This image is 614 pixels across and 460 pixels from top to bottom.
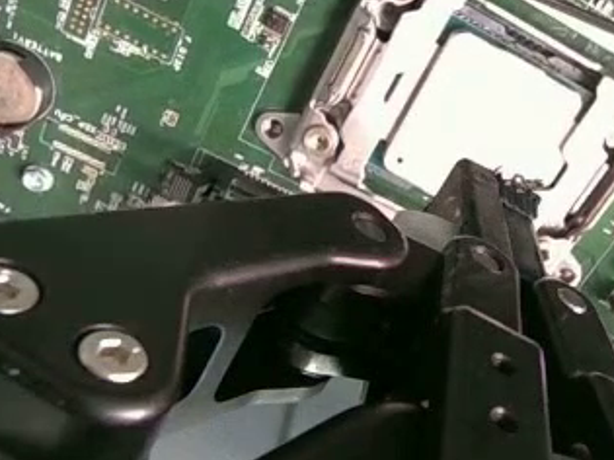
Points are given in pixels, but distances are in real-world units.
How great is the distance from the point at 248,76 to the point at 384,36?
0.126ft

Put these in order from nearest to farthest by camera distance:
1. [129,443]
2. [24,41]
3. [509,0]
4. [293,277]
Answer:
[129,443]
[293,277]
[509,0]
[24,41]

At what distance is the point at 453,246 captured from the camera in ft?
0.396

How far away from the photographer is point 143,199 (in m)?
0.229

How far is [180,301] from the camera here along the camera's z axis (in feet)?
0.282

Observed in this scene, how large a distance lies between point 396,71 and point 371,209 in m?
0.086

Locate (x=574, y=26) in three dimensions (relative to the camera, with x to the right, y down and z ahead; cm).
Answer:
(6.7, -5.1, 18.7)

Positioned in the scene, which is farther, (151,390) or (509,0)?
(509,0)

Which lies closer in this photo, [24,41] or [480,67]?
[480,67]

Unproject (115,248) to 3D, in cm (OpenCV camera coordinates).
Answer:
(-2.1, 0.2, 9.0)

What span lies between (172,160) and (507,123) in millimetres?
93

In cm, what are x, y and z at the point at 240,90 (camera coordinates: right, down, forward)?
(-1.7, -3.7, 21.0)

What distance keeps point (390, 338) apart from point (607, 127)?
4.41 inches

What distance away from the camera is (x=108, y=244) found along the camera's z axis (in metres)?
0.090

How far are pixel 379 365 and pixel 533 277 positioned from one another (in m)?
0.032

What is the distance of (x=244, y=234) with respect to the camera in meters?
0.101

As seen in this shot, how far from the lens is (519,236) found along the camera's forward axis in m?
0.136

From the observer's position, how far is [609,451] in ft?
0.280

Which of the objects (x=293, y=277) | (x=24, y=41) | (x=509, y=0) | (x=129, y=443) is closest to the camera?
(x=129, y=443)

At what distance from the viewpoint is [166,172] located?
0.222 meters

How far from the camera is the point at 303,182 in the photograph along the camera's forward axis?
21.6 cm

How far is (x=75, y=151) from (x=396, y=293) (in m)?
0.142

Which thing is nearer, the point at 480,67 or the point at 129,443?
the point at 129,443
